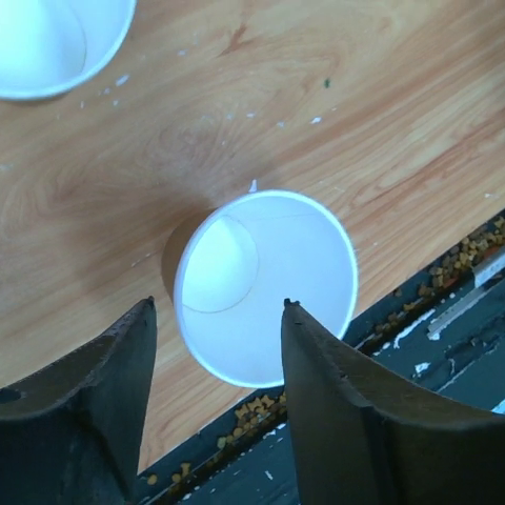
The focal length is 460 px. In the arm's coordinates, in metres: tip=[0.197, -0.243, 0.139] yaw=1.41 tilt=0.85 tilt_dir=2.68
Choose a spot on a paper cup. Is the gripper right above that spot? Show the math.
Paper cup: pixel (15, 49)
Spot straight below the gripper: (186, 290)
Gap right in the image: about -0.070 m
Gap up in the image: about 0.115 m
Image right, in the arm's axes = (cos(yaw), sin(yaw)) = (cos(1.41), sin(1.41)) = (0.160, 0.987)
Image up, in the arm's axes = (-sin(yaw), cos(yaw)) = (-0.987, 0.160)
Move = gap right * image right + gap up * image up = -0.070 * (0.160, 0.987) + 0.115 * (-0.987, 0.160) = (-0.125, -0.051) m
New position = tip + move = (0.197, -0.243) + (-0.125, -0.051) = (0.072, -0.294) m
Distance to move = sqrt((-0.125)^2 + (-0.051)^2) = 0.135 m
Lined up (within 0.02 m)? 0.135 >= 0.02, so no
